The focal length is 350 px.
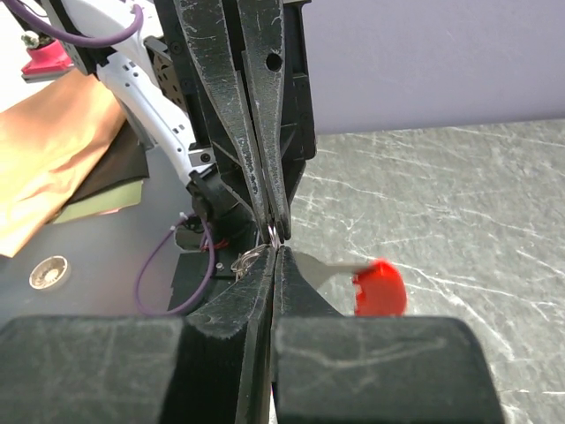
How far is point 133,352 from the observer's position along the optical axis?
0.104ft

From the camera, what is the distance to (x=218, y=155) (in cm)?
20.1

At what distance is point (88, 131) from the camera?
78.9 centimetres

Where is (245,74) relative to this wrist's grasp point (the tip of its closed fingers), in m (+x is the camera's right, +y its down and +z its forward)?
(-0.015, -0.082, 0.012)

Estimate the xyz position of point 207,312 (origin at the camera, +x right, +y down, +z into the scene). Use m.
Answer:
(-0.019, 0.023, 0.080)

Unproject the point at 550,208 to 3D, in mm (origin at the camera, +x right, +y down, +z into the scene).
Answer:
(423, -4, 555)

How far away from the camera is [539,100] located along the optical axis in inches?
27.64

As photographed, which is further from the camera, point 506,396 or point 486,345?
point 486,345

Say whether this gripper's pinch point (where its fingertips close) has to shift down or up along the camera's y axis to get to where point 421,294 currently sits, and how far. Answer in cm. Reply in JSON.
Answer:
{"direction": "down", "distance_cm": 10.1}

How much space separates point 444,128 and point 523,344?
44.7 cm

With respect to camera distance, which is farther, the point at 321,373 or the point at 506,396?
the point at 506,396

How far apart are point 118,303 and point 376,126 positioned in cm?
61.4

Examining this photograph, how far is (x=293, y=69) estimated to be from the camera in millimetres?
189

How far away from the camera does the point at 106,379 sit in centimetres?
3.0

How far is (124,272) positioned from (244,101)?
52.3 centimetres

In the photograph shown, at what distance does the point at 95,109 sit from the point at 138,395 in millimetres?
938

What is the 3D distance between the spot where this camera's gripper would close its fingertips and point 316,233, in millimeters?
441

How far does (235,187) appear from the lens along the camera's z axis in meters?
0.193

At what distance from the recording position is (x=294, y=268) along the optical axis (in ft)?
0.375

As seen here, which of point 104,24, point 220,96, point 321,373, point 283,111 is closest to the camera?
point 321,373

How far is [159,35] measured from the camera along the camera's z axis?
332 millimetres

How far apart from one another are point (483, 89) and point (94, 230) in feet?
2.671

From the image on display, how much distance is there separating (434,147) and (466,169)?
78 millimetres

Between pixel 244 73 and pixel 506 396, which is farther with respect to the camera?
pixel 506 396

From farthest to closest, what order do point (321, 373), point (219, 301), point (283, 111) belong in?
point (283, 111) → point (219, 301) → point (321, 373)

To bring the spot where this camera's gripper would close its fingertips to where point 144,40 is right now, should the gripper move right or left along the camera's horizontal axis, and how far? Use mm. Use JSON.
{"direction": "left", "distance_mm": 132}

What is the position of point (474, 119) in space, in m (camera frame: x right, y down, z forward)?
(0.400, -0.195, 0.743)
